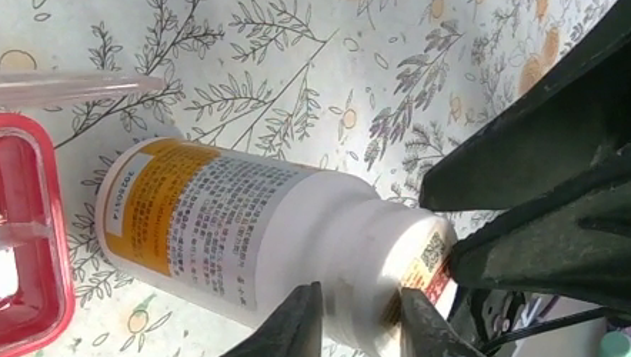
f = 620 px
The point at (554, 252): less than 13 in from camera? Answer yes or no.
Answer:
yes
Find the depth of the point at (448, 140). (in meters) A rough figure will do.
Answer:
approximately 0.37 m
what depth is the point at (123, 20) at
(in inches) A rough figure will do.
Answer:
approximately 8 in
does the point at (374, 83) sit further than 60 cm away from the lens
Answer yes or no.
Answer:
no
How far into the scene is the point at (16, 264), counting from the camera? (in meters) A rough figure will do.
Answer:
approximately 0.18 m
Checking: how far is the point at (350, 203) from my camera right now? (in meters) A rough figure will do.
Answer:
approximately 0.16 m
